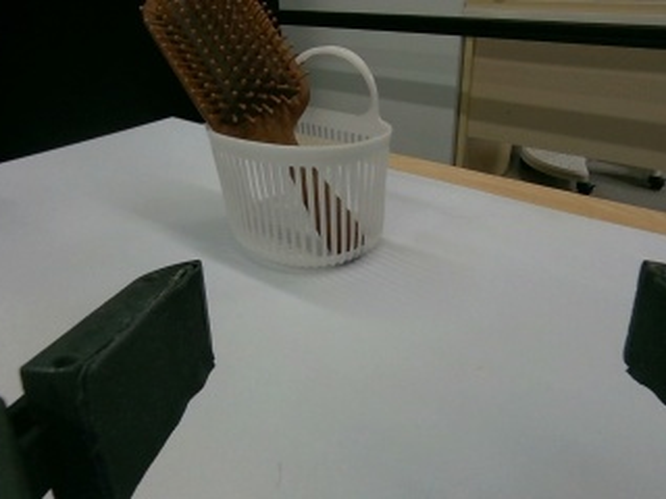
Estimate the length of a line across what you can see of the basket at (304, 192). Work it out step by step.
True span ~ 12.3 cm
Opposite edges: (221, 181), (387, 141)
Span in the image = sqrt((387 - 221)**2 + (181 - 141)**2) = 171 px
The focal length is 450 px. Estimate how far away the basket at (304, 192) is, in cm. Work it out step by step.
Depth = focal length * true span / span in the image = 450 * 12.3 / 171 = 32.4 cm
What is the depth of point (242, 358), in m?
0.26
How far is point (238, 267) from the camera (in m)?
0.34
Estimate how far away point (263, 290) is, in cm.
31.3
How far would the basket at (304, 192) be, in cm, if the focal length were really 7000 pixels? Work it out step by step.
Depth = focal length * true span / span in the image = 7000 * 12.3 / 171 = 503.5 cm
